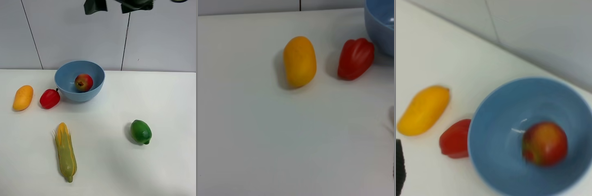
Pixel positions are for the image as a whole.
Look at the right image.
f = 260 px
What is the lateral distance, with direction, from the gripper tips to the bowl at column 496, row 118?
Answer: Left: 1.7 centimetres
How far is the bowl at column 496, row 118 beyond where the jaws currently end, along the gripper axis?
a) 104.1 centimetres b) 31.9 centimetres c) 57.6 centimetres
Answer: b
